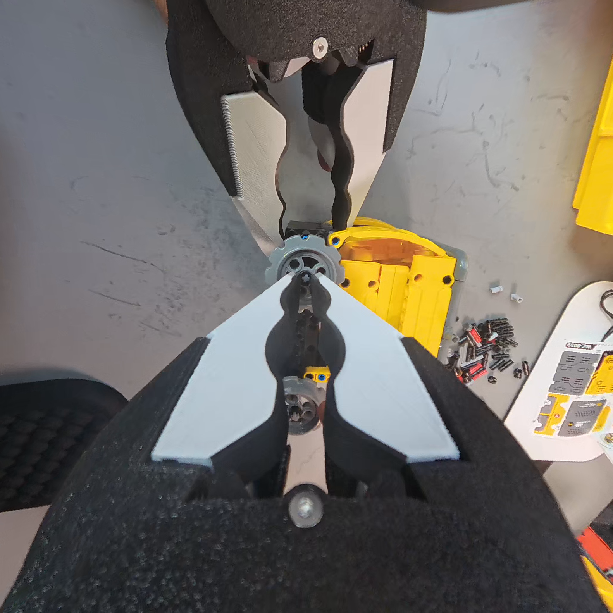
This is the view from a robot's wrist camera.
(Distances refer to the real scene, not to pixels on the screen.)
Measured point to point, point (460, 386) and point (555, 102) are 11 in apart.
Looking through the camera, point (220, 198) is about 9 in away.
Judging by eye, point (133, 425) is 3 in from the camera.
